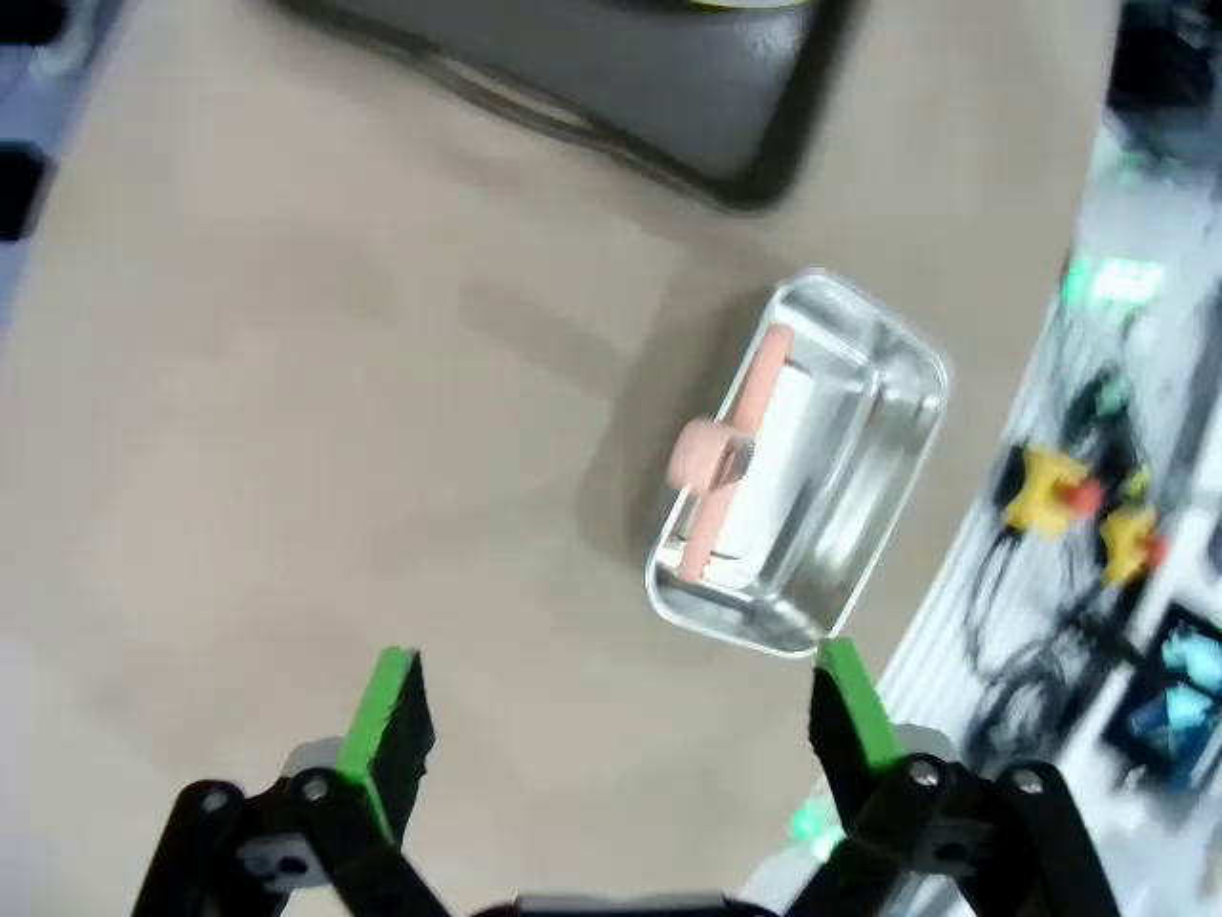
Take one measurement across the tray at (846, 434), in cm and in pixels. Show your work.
Actual size ≈ 18.8 cm
Opposite edges: (724, 639), (882, 307)
Size in the image = √((882 - 724)² + (639 - 307)²) = 368 px
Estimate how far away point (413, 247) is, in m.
0.311
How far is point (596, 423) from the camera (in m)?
0.358
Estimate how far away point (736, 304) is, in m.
0.363
